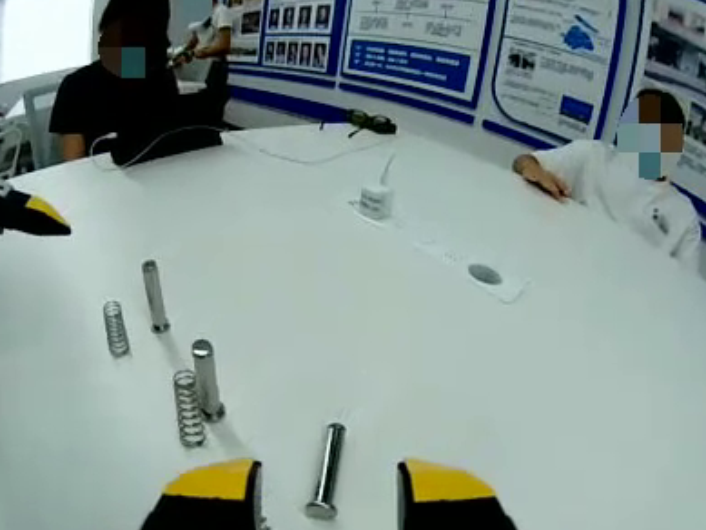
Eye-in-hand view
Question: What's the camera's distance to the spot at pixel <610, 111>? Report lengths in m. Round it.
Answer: Approx. 1.48 m

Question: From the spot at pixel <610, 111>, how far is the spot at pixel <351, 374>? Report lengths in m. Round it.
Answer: Approx. 1.97 m

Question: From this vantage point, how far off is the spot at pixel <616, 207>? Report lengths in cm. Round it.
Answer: Approx. 91 cm

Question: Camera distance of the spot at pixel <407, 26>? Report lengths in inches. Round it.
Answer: Approx. 84 in

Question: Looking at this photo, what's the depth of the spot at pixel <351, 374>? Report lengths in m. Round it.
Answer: Approx. 0.26 m

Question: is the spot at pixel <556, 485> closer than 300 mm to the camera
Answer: Yes

